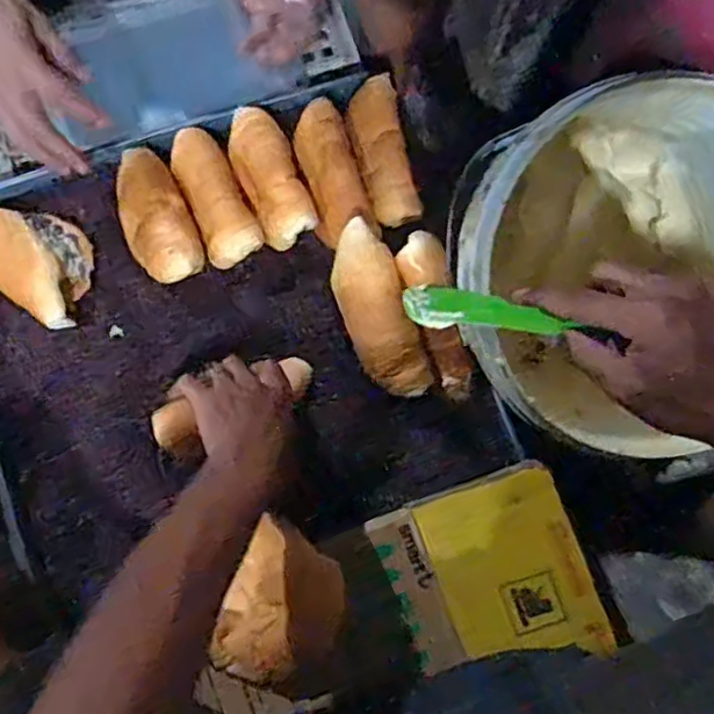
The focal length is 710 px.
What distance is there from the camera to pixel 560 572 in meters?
0.610

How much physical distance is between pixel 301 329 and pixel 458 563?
0.816ft

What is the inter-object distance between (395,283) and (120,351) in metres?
0.258

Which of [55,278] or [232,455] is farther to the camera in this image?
[55,278]

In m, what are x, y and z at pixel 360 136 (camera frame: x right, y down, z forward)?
(0.002, -0.206, 0.665)

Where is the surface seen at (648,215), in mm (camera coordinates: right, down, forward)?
(327, -160, 816)

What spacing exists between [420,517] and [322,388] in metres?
0.143

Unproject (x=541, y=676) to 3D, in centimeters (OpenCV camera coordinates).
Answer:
(15.1, 26.4, 59.2)

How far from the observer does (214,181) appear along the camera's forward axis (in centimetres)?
65.3

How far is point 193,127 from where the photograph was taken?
683 millimetres

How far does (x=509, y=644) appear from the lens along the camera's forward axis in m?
0.601

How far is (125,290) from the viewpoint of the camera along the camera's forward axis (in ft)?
2.165

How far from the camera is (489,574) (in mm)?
617

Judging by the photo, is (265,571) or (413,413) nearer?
(265,571)

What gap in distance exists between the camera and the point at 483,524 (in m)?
0.623

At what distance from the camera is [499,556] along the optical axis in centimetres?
61.8

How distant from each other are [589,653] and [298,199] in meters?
0.461

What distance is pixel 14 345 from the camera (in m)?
0.626

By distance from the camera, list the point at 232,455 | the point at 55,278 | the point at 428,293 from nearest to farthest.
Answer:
the point at 428,293, the point at 232,455, the point at 55,278

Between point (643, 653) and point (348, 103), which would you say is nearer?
point (643, 653)

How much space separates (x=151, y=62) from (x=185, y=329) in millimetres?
304

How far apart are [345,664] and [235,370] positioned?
0.859 ft

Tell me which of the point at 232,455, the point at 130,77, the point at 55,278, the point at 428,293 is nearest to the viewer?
the point at 428,293
